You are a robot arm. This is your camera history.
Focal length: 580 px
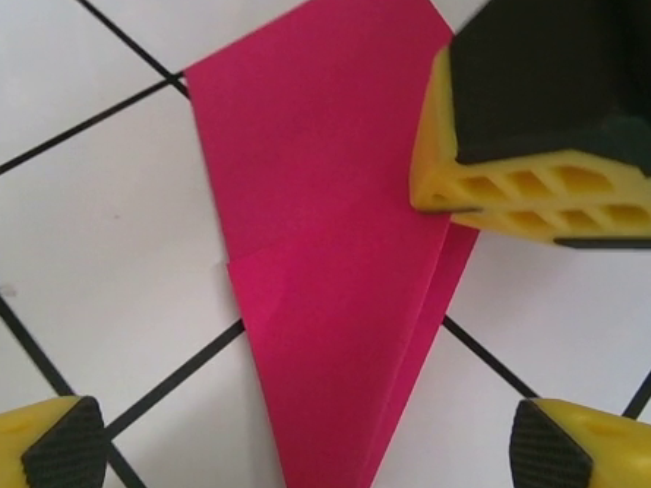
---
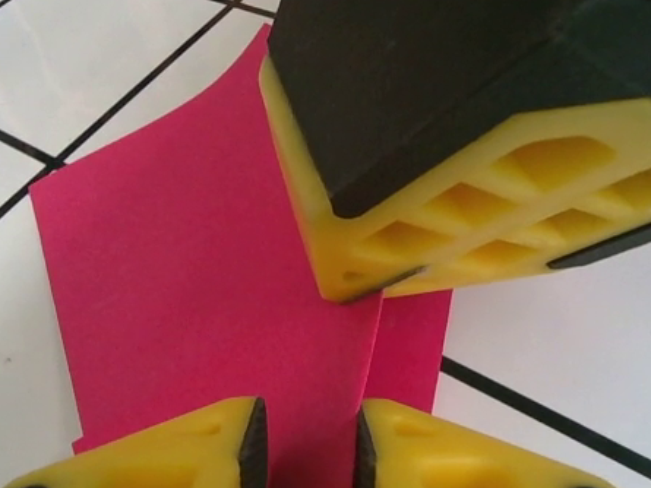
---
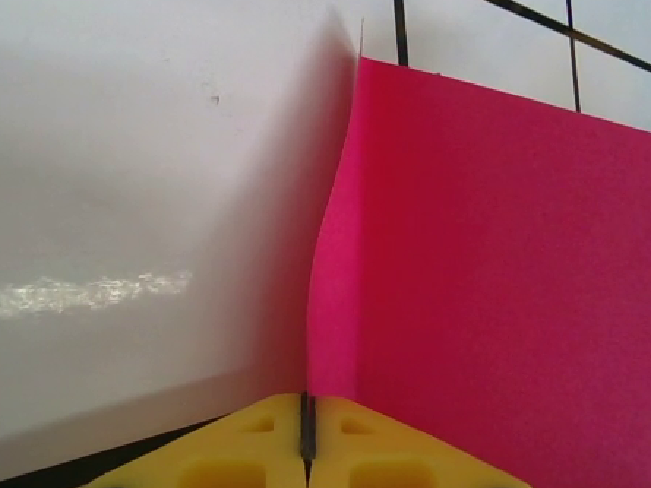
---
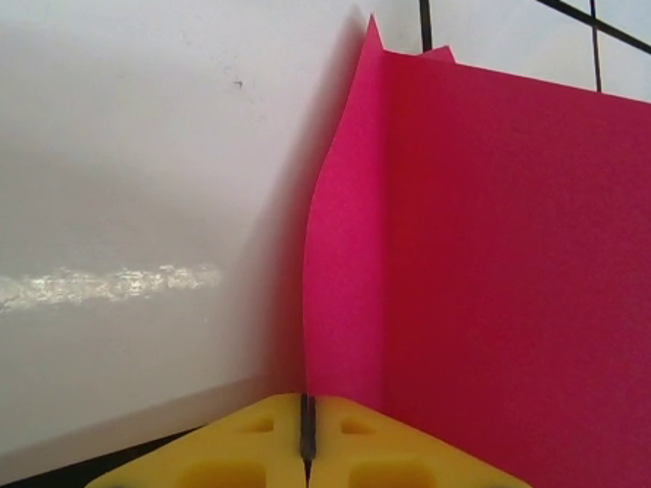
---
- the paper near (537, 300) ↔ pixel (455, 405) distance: 2.5 centimeters.
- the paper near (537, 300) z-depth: 10.1 centimeters.
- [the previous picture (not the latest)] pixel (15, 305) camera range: 7.8 centimeters.
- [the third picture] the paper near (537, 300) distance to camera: 10.3 centimeters.
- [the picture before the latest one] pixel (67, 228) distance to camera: 8.3 centimeters.
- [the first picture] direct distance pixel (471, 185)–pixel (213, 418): 9.4 centimeters.
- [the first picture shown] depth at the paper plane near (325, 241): 18.8 centimeters.
